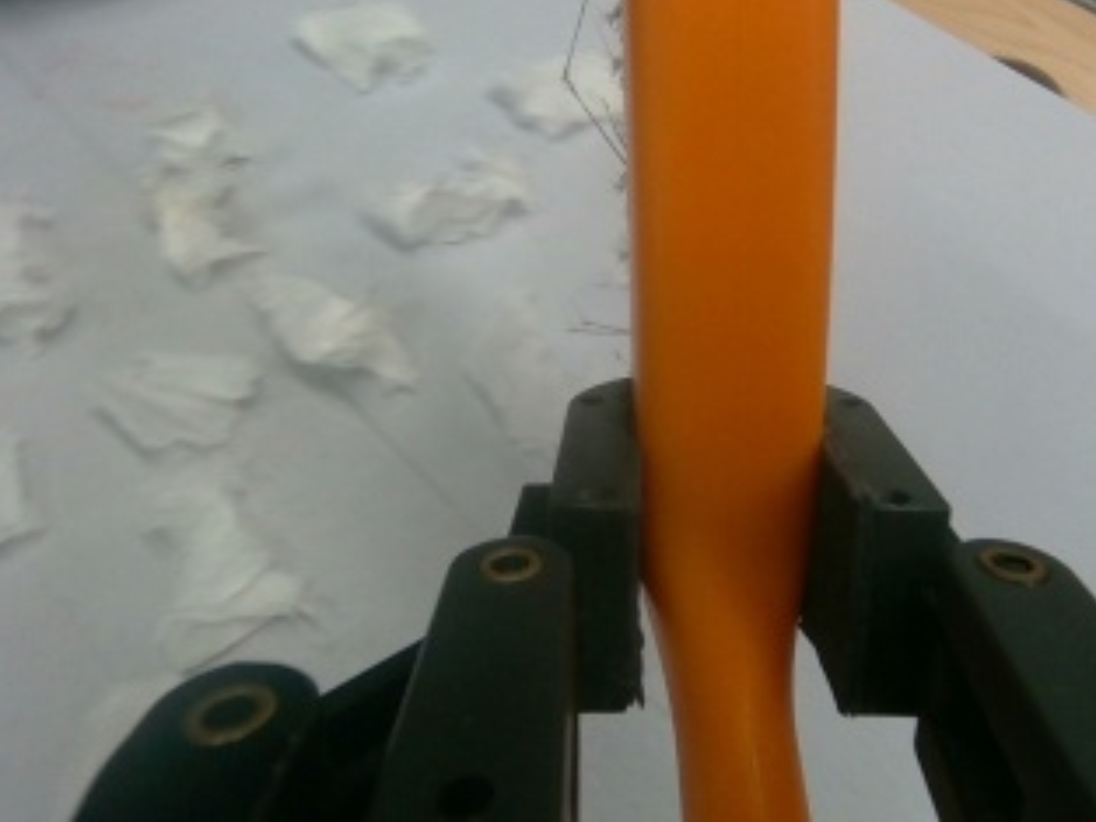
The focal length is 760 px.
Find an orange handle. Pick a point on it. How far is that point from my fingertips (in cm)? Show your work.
Where the fingertips would meet: pixel (706, 445), depth ≈ 11.2 cm
Orange handle: pixel (733, 43), depth ≈ 7.6 cm
Ahead = object depth - fingertip depth = 7.6 - 11.2 = -3.6 cm
Right of the fingertips ≈ 0.0 cm
Down from the fingertips ≈ -4.2 cm
Total distance = sqrt(ahead^2 + right^2 + down^2) = sqrt((-3.6)^2 + 0.0^2 + (-4.2)^2) = 5.5 cm
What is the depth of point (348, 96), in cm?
30.0
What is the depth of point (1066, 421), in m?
0.246
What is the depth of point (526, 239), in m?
0.269
